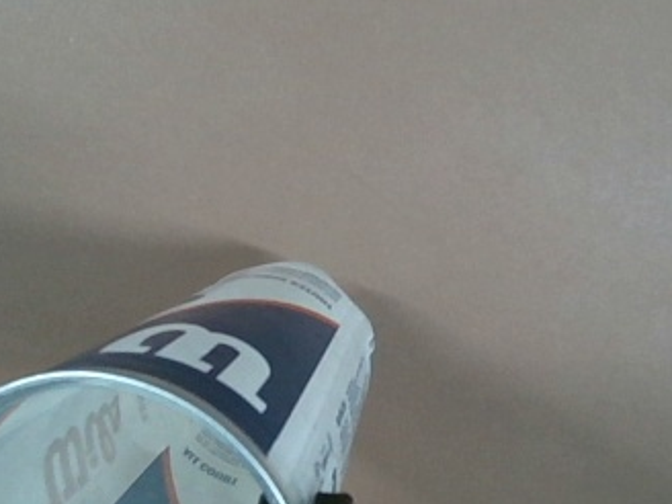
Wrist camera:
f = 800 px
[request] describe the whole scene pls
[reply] A white and dark blue can with a shiny metal rim and a thin orange-red stripe sits at the lower left, partly cut off by the frame. Behind it is a plain brownish-tan surface with soft shadows on either side of the can. The rest of the view is empty.
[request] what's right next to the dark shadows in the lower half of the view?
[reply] The white and blue can is next to the shadows.
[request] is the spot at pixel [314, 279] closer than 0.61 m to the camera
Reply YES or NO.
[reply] YES
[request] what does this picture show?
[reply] A close-up of a white and dark blue can with a metal rim against a plain brownish surface.
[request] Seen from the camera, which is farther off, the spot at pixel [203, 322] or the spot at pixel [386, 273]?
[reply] Looks like the spot at pixel [386, 273].
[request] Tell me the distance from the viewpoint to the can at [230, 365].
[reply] It's about 0.165 m away.
